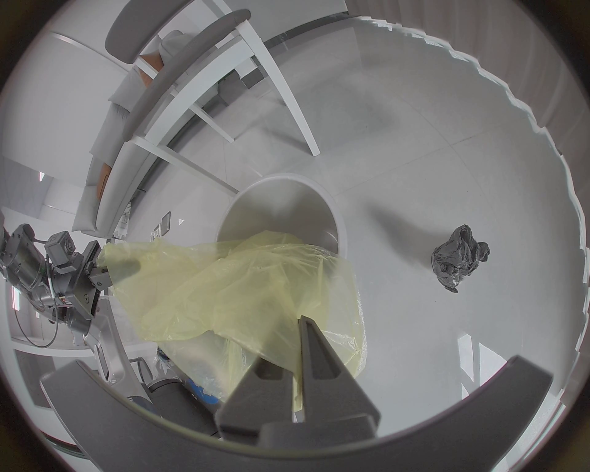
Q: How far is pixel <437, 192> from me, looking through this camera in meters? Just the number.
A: 0.33
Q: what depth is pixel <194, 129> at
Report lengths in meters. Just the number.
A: 1.03
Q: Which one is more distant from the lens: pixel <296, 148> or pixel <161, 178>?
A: pixel <161, 178>
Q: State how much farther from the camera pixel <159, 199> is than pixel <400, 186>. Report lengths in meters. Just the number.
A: 0.63
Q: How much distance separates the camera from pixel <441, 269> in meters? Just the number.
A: 0.24
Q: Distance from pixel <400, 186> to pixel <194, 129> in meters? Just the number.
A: 1.50
